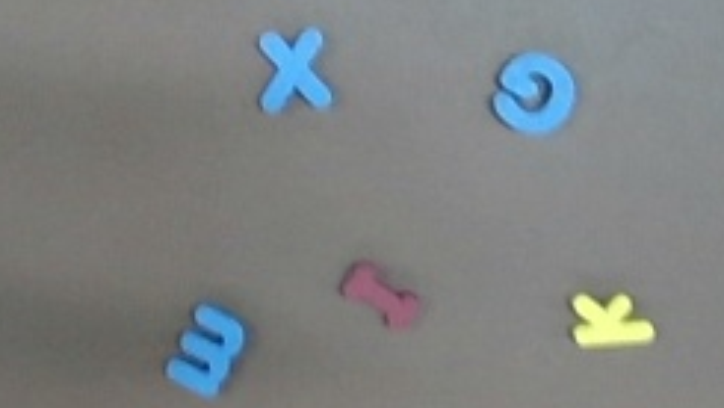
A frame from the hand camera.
Would nudging the camera leftward bring the blue letter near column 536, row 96 closer to the middle of the view?
A: yes
B: no
B: no
Which half of the picture (right or left) would you mask so that the blue letter disappears?
A: right
B: left
A: right
